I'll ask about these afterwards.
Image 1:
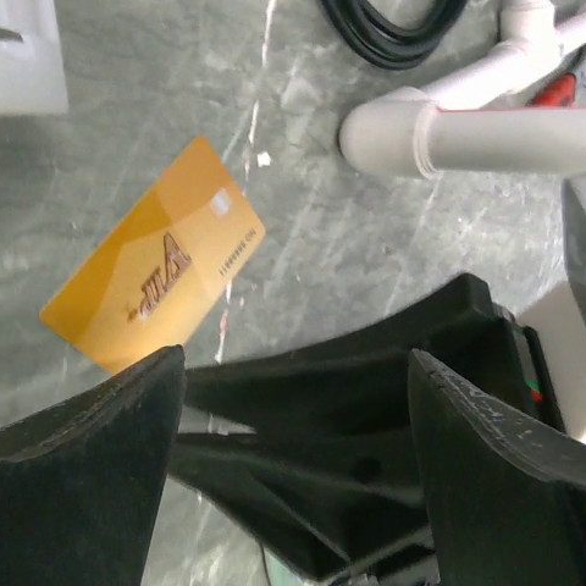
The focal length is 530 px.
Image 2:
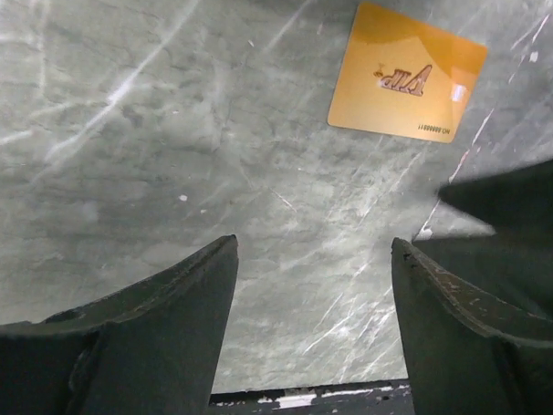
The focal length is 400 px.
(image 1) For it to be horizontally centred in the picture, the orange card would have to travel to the right.
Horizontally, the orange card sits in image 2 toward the right.
